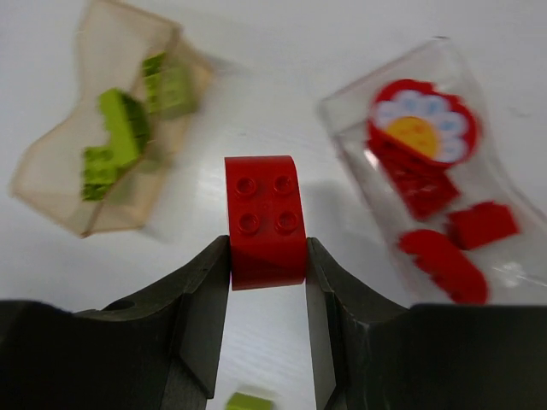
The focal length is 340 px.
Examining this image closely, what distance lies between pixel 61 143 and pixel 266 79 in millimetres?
197

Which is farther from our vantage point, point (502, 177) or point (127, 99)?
point (127, 99)

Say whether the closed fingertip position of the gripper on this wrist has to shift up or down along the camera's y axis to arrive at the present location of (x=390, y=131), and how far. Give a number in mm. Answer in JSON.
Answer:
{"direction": "up", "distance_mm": 59}

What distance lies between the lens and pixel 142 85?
0.979 feet

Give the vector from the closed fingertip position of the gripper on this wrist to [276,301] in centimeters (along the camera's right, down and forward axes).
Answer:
(0.2, 5.8, 11.0)

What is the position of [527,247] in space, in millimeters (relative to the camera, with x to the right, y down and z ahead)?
(165, 30, 222)

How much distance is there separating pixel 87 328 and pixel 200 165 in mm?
247

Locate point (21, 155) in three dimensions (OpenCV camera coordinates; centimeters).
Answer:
(-25.6, -4.6, 32.7)

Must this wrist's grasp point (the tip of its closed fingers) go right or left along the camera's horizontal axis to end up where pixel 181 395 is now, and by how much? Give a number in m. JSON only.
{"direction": "left", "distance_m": 0.018}

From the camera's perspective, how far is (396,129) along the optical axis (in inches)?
7.47

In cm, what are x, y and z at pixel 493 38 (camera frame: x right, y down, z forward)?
(15.1, -11.6, 23.5)

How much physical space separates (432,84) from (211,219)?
0.186 meters

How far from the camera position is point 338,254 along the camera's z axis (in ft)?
0.823

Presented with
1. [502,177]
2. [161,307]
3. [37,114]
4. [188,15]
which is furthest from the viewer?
[37,114]

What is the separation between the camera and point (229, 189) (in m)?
0.143

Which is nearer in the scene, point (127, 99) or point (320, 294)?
point (320, 294)

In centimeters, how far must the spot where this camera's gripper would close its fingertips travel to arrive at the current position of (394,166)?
11.4

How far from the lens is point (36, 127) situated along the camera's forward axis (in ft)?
1.067

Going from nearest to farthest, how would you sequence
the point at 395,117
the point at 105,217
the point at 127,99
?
the point at 395,117, the point at 105,217, the point at 127,99

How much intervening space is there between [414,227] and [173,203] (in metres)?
0.194

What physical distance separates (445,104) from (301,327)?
18.1 cm

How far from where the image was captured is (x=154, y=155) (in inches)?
10.51

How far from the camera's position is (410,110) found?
0.619 ft

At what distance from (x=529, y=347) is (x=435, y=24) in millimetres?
274

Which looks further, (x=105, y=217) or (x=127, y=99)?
(x=127, y=99)

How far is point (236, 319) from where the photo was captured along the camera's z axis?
0.266 m

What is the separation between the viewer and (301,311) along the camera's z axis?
255mm
